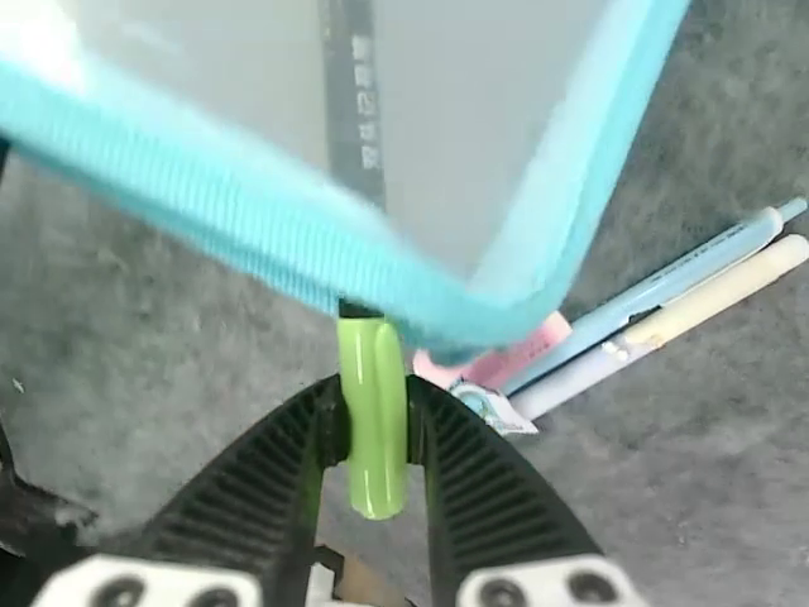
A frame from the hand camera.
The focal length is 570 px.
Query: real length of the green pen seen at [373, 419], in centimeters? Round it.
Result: 5 cm
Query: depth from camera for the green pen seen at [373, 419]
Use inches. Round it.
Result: 5 in
